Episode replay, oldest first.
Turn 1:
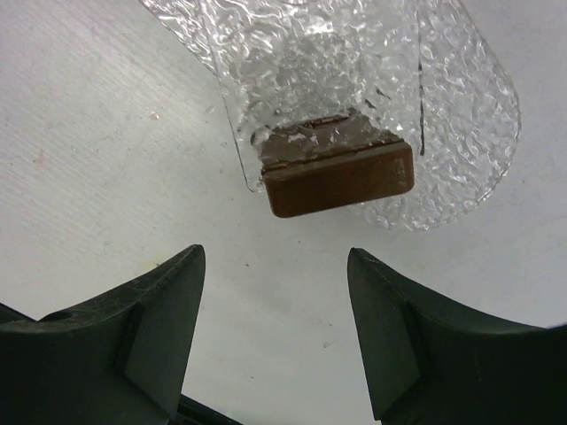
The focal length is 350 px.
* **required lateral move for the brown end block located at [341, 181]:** right
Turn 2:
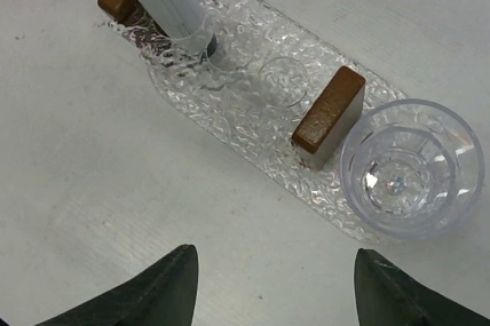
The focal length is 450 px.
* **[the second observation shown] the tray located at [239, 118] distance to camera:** 14.7 inches
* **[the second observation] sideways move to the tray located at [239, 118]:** 1.3 inches left
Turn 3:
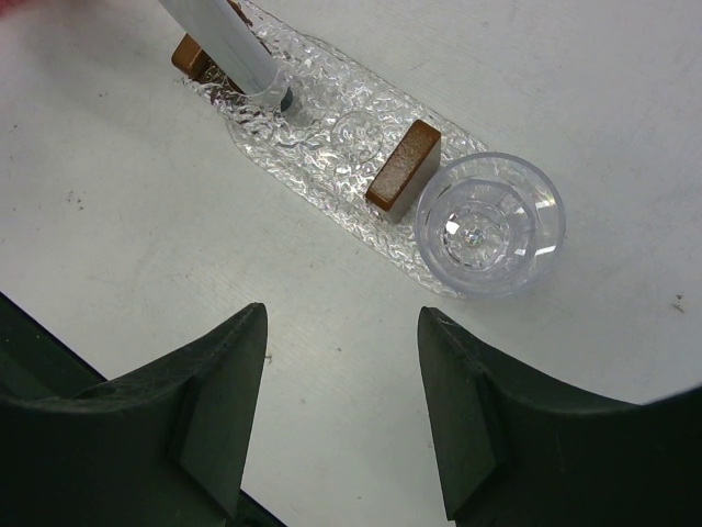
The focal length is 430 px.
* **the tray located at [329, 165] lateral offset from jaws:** 0.5 inches left
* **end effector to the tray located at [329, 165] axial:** 8.2 inches
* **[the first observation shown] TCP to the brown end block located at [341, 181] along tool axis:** 0.5 inches
